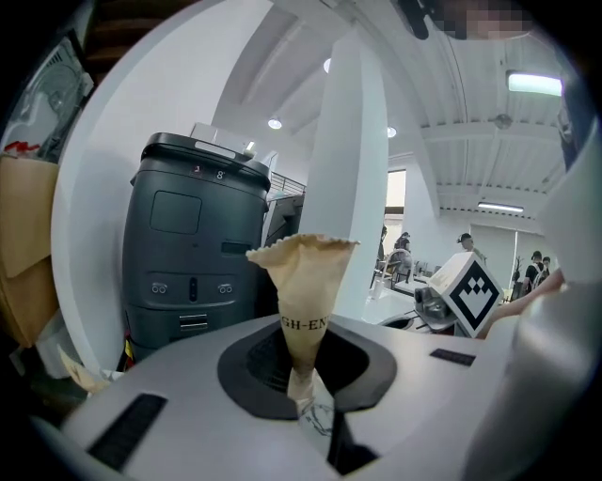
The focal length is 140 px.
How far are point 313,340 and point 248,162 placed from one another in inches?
20.20

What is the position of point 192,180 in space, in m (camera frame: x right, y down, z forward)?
(-0.345, -0.195, 0.370)

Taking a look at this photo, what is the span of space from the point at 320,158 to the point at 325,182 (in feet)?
0.409

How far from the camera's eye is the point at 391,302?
2.631 ft

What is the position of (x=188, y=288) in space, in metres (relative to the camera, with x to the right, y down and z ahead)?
(-0.378, 0.161, 0.396)

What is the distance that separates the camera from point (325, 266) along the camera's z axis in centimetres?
6.2

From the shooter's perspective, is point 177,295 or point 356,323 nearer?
point 356,323

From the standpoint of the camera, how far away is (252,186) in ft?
1.691

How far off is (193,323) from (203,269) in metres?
0.217

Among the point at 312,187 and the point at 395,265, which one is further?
the point at 395,265

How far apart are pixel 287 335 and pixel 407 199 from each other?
5.864m

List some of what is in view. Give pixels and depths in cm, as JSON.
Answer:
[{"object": "tan paper-wrapped toothbrush", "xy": [304, 281], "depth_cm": 6.0}]

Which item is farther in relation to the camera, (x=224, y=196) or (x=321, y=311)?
(x=224, y=196)

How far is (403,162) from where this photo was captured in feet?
14.006

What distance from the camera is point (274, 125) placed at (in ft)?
13.769

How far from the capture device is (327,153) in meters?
0.463

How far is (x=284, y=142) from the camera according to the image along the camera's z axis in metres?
4.886

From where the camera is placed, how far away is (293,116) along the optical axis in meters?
3.875
